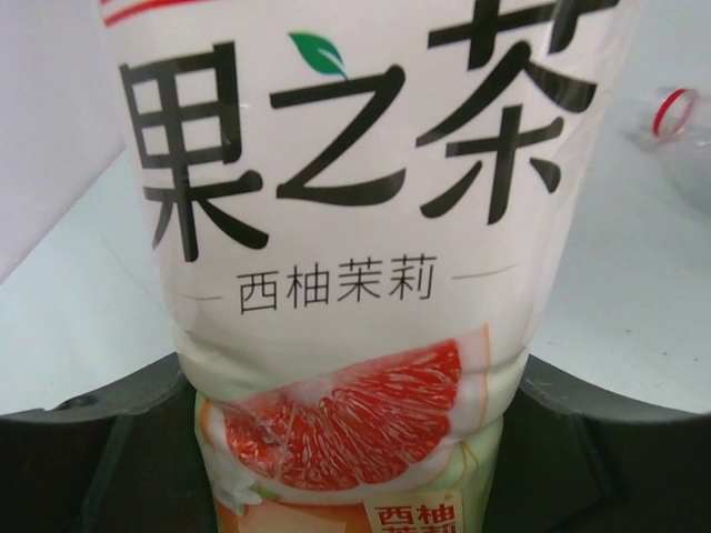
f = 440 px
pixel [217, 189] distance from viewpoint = 2.4 in.
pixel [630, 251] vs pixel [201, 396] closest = Pixel [201, 396].
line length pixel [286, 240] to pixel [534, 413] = 2.2 in.
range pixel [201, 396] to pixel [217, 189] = 1.7 in.
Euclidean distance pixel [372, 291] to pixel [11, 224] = 24.4 in.
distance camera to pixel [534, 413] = 3.2 in.
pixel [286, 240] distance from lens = 2.5 in.
